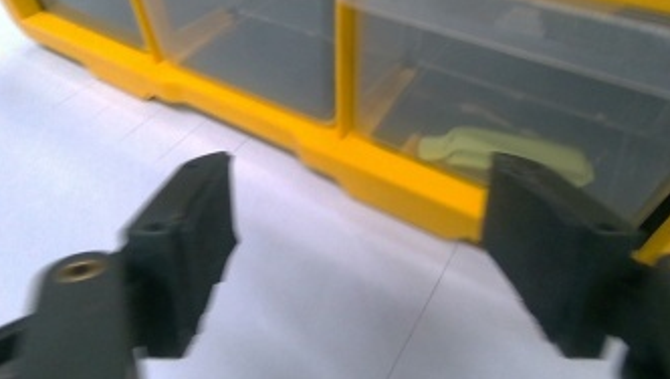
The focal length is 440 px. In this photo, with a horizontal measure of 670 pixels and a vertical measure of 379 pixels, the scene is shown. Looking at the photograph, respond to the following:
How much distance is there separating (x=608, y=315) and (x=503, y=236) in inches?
1.03

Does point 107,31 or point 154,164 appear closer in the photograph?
point 154,164

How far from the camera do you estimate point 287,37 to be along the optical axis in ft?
0.573

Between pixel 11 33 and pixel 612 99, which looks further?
pixel 11 33

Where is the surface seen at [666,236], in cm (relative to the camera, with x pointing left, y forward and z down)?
(-9.9, 13.4, 1.4)

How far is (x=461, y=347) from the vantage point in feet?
0.528

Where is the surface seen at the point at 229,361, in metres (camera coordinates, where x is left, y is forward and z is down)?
(0.038, 0.159, 0.062)

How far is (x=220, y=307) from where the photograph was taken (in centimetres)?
17.3

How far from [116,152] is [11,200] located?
53 millimetres

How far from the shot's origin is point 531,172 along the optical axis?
9.3 centimetres

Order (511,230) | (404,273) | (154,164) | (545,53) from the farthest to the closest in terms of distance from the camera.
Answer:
(154,164)
(404,273)
(545,53)
(511,230)

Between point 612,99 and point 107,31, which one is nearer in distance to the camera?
point 612,99

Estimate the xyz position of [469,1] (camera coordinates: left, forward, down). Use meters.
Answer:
(-0.037, 0.120, -0.052)

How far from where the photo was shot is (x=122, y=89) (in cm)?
26.2

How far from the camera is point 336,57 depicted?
0.550 feet

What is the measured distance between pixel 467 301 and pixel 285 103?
116 mm

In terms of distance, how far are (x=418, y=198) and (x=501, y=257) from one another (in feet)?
0.262

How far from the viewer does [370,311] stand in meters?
0.171

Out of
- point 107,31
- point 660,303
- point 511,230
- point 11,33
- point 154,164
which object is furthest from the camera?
point 11,33

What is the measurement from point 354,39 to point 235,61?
71mm

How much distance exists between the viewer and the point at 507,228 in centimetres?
9.6

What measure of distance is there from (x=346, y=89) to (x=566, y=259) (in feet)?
0.384

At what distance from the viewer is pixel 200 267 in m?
0.080
